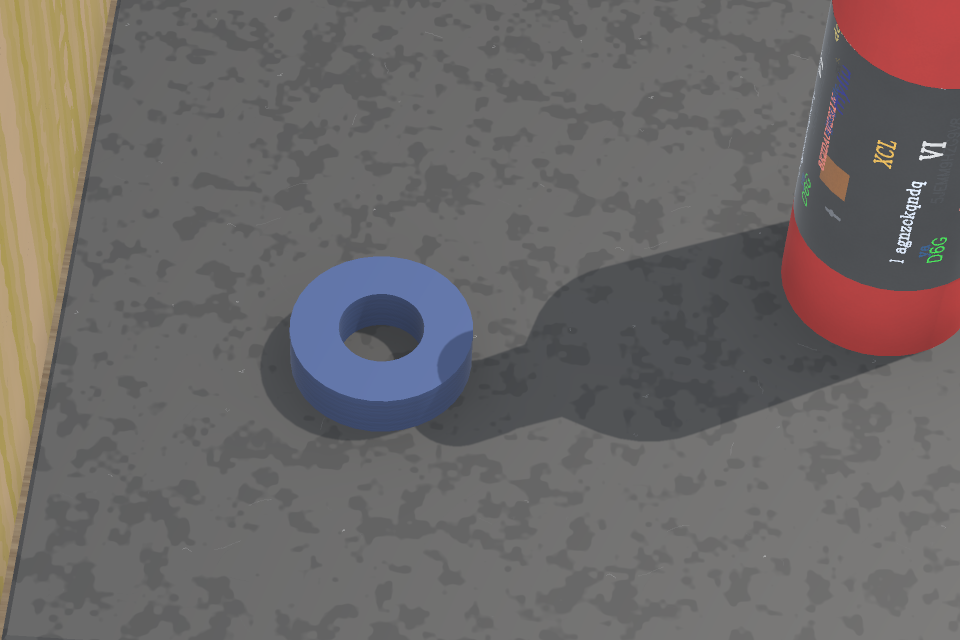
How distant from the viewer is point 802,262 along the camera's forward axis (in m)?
1.068

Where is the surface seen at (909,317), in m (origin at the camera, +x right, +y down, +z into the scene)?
(0.161, -0.001, 1.059)

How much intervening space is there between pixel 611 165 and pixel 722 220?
5.1cm

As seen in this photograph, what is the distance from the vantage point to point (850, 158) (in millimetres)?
1005

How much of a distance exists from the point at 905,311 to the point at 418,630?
0.222 meters

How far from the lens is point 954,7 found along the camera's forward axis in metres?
0.930

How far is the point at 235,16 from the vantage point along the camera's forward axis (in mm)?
1176

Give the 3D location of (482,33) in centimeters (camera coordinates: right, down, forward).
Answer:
(0.1, -11.9, 117.5)

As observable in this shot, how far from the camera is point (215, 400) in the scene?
1.054 metres

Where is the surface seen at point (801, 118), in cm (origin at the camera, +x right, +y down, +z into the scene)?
(13.1, -8.2, 115.2)

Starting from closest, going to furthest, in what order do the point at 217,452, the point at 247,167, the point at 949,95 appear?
the point at 949,95, the point at 217,452, the point at 247,167

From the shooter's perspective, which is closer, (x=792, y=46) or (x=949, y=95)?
(x=949, y=95)

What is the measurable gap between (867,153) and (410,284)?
0.183 meters

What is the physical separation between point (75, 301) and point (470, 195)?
16.2 cm

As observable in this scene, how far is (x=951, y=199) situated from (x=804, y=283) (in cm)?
8.5

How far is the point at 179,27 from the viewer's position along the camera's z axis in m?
1.171

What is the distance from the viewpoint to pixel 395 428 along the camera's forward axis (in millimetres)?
1047

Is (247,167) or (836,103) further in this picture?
(247,167)

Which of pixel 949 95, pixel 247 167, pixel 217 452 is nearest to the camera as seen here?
pixel 949 95

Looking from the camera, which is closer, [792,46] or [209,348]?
[209,348]

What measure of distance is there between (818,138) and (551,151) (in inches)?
5.89

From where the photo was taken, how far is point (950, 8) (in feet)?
3.054

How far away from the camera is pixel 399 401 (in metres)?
1.034
